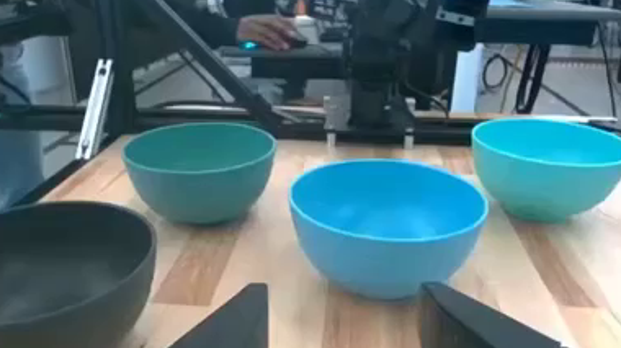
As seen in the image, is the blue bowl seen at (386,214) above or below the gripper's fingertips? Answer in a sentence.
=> In the image, the blue bowl seen at (386,214) is above the gripper's fingertips.
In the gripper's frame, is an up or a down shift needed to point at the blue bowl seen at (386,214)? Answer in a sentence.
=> For pointing at the blue bowl seen at (386,214), the required vertical shift in gripper coordinates is down.
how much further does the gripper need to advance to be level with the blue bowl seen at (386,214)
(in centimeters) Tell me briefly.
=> 35.2 cm or so.
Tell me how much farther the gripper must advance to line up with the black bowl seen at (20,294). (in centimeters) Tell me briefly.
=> Close to 22.5 cm.
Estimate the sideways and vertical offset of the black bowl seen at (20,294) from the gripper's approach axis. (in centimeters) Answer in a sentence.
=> Go 20.0 cm to the left and 12.8 cm down.
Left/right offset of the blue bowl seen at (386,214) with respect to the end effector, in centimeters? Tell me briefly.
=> 7.3 cm to the right or so.
